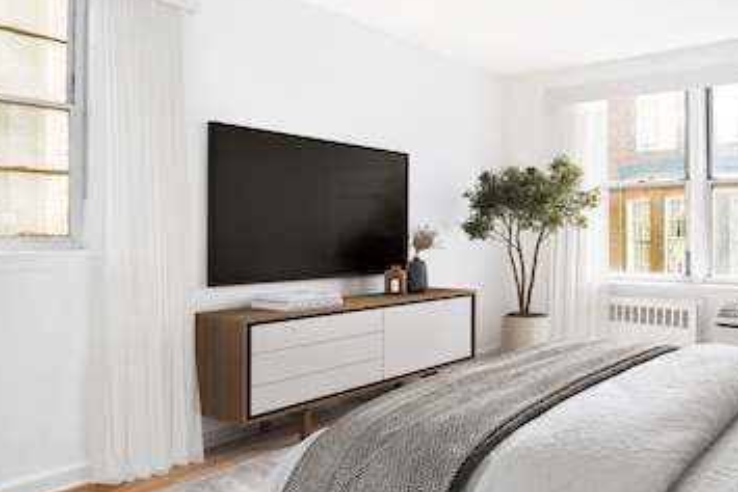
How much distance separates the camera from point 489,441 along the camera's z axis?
67.6 inches

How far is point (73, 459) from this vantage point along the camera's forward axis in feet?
10.7

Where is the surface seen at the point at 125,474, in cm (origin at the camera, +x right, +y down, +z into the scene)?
(-107, 102, 328)

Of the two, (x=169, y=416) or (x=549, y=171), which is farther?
(x=549, y=171)

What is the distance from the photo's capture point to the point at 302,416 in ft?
12.5

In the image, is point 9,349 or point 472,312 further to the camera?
point 472,312

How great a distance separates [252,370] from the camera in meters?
3.36

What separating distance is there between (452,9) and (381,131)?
961mm

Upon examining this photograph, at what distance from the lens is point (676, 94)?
5098 millimetres

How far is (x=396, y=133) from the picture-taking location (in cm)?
487

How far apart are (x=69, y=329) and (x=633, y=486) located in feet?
8.48

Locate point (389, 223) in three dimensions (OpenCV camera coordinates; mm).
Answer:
(155, -157, 4736)

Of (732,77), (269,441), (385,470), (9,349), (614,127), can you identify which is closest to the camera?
(385,470)

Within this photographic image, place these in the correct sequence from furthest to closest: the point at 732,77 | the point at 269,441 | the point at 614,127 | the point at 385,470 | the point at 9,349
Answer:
the point at 614,127
the point at 732,77
the point at 269,441
the point at 9,349
the point at 385,470

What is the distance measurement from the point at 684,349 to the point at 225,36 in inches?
109

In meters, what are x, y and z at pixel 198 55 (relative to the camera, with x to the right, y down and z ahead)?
(-0.85, -0.98, 3.64)

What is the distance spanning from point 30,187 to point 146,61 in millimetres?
762

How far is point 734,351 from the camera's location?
2512mm

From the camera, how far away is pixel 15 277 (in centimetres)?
304

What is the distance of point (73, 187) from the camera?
333 centimetres

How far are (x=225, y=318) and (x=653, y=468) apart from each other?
237 centimetres

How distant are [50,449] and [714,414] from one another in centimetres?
270

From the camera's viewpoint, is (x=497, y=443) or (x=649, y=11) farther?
(x=649, y=11)
